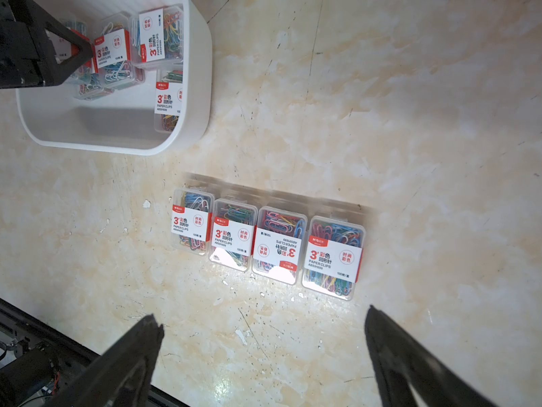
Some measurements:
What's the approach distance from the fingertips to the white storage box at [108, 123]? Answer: Estimated 26.2 centimeters.
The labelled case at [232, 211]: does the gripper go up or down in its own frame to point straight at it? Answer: To aim directly at the labelled case at [232, 211], the end effector must shift, in its own frame, down.
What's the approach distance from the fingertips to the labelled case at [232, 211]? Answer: Estimated 15.6 centimeters.
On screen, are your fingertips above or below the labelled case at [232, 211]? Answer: In the photo, the fingertips are below the labelled case at [232, 211].
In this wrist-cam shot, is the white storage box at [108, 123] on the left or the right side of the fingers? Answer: Left, as far as I can tell.
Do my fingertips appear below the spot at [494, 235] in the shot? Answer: Yes.
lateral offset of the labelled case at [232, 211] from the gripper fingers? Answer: About 3.5 centimeters left, I think.
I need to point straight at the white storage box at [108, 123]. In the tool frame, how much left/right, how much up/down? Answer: It's 21.7 centimeters left and 3.1 centimeters up in the gripper's frame.
